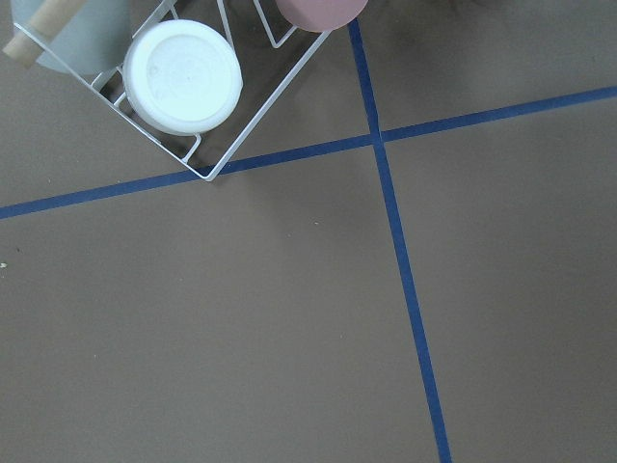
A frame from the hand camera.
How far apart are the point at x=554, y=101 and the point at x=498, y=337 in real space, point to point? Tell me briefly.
Around 8.4 inches, point to point.

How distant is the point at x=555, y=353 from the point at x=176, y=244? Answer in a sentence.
My estimate is 13.4 inches.

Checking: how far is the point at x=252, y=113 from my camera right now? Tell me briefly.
15.6 inches from the camera.

